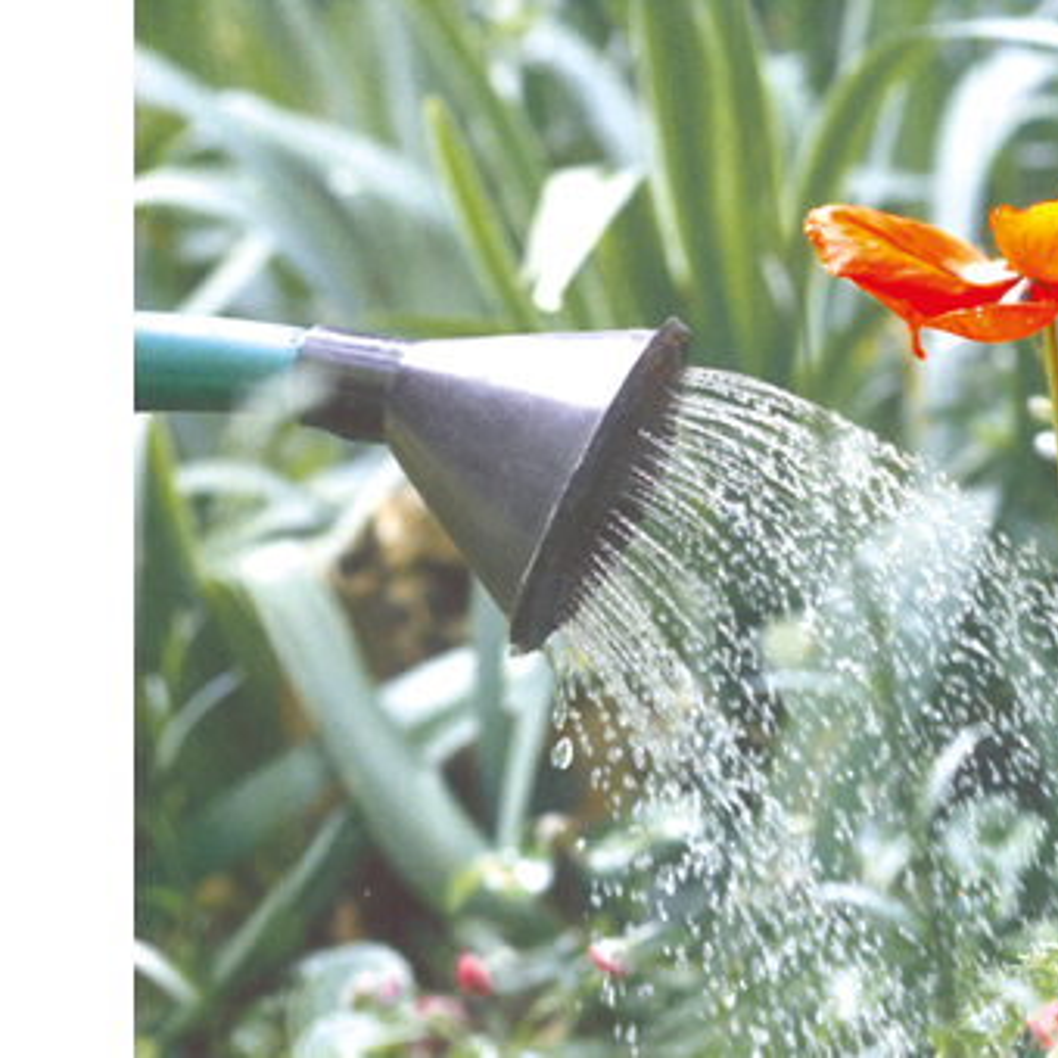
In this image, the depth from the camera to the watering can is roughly 0.502 meters.
